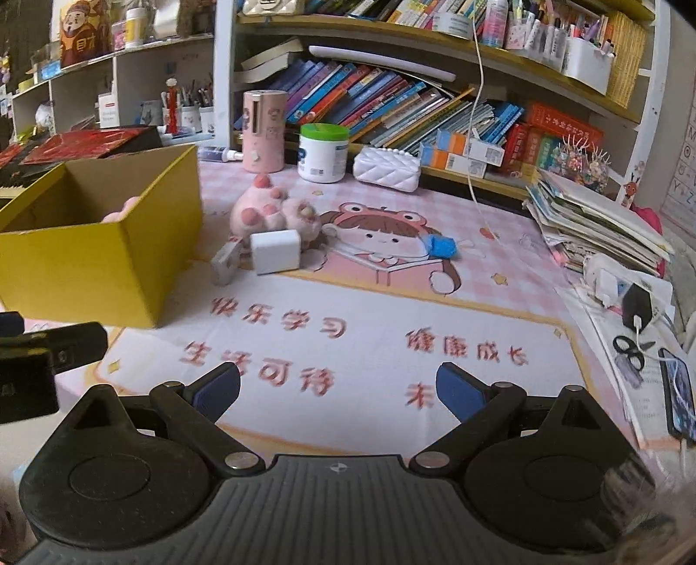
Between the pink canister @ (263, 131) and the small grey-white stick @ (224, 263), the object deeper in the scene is the pink canister.
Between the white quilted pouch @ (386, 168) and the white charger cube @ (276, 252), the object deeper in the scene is the white quilted pouch.
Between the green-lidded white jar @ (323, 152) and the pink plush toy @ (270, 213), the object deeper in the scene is the green-lidded white jar.
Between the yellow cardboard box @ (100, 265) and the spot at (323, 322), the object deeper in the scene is the spot at (323, 322).
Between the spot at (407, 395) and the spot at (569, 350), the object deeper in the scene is the spot at (569, 350).
